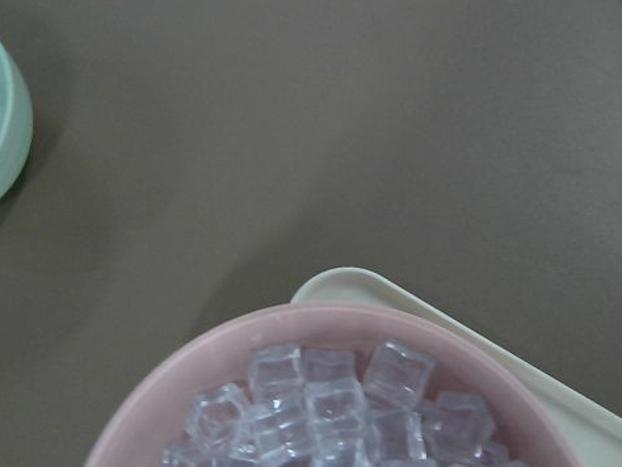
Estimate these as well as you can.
The camera sees the point at (306, 100) at a depth of 36.3 cm.
The point at (406, 324) sits 23.8 cm from the camera.
The point at (566, 323) lies at roughly 31.3 cm from the camera.
The distance of the point at (117, 127) from the point at (584, 118) is about 27.7 cm.
